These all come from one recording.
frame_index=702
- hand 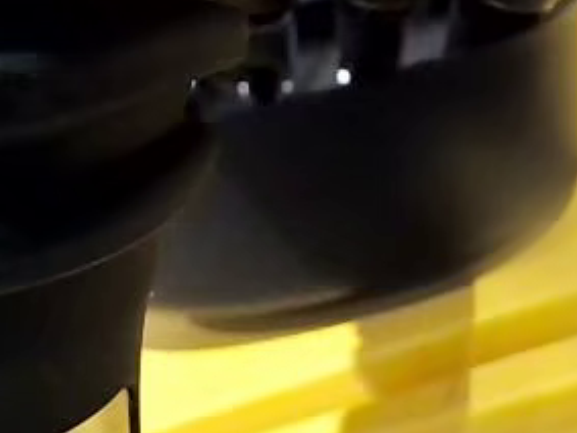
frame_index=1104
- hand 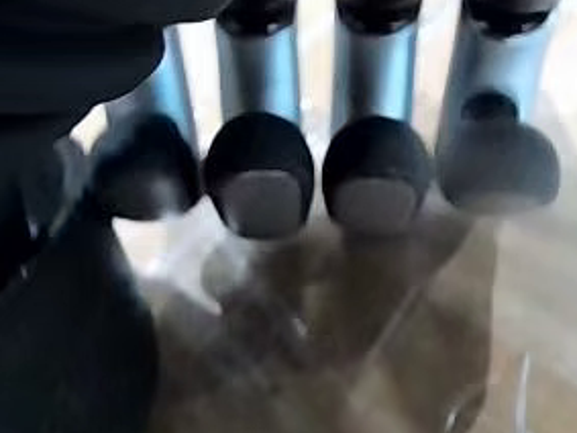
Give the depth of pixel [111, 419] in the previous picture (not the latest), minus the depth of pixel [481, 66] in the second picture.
-35 millimeters.
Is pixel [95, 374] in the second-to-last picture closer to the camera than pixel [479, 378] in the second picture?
Yes.
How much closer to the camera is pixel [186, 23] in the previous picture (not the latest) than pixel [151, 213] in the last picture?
50 millimeters.
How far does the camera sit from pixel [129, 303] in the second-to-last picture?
68 millimeters.
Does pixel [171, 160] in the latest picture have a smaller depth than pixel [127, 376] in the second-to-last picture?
No.
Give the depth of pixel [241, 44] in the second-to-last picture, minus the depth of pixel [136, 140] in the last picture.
-37 millimeters.
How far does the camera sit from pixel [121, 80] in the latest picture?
69 millimeters.
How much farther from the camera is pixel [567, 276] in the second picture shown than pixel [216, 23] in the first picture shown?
53 millimeters.
